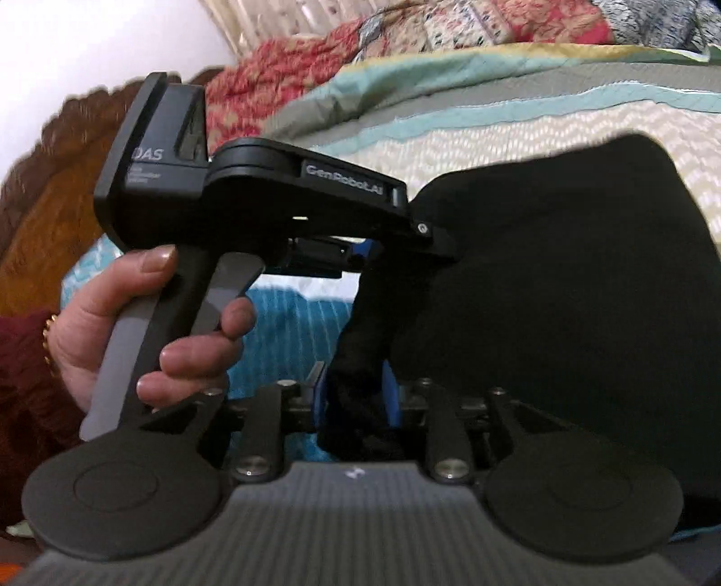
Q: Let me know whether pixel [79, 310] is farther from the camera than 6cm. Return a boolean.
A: true
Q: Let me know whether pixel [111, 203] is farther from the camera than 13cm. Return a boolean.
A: false
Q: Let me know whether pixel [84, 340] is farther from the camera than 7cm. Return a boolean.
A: true
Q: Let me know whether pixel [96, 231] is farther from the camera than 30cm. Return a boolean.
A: true
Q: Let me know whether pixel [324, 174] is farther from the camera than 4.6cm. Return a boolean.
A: true
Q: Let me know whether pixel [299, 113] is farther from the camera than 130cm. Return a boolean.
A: false
